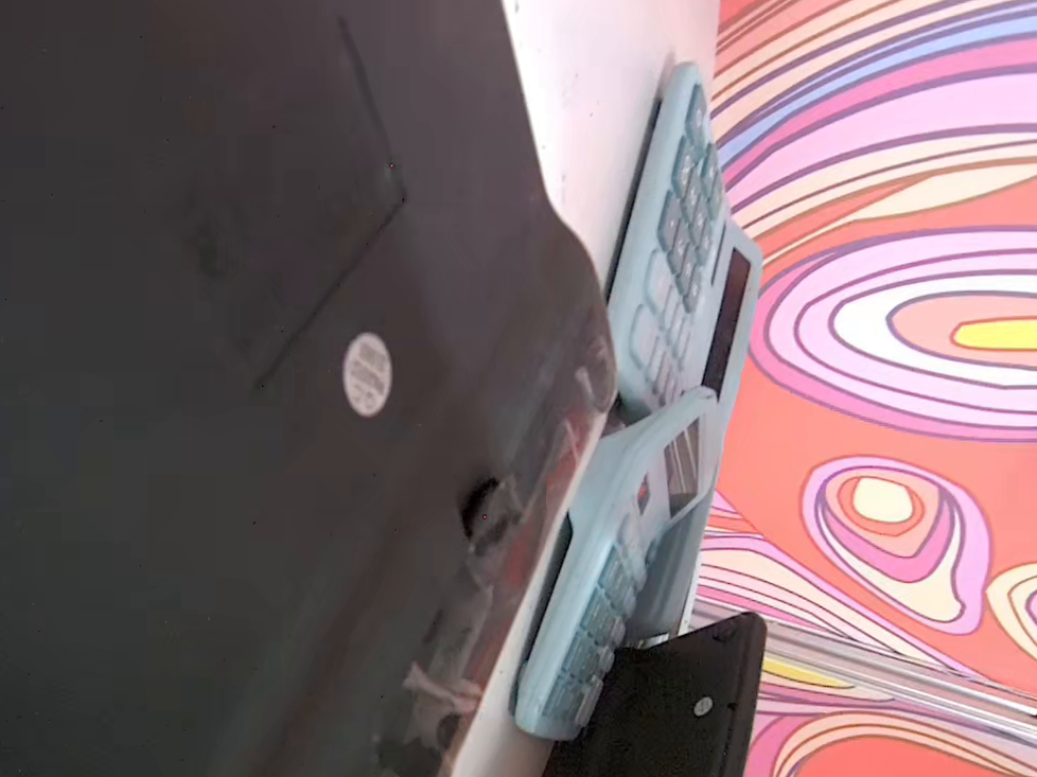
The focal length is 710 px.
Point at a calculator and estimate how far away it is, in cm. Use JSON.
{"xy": [647, 479], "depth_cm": 28.7}
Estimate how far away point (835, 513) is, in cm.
67.5
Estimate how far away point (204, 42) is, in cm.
6.8
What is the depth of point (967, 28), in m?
0.357
